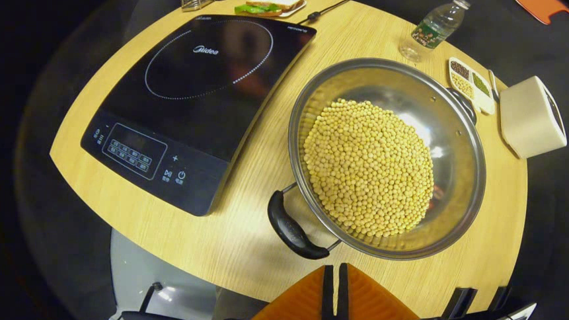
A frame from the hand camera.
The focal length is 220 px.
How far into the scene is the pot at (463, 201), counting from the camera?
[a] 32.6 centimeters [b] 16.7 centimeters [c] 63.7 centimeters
b
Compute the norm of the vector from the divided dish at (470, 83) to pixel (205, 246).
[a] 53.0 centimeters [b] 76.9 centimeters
a
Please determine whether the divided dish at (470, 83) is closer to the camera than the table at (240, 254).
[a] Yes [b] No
b
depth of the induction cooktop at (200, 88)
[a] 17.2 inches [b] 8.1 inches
b
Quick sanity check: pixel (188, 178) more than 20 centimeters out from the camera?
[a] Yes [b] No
b
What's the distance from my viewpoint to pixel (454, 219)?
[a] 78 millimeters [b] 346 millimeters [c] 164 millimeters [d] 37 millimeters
c
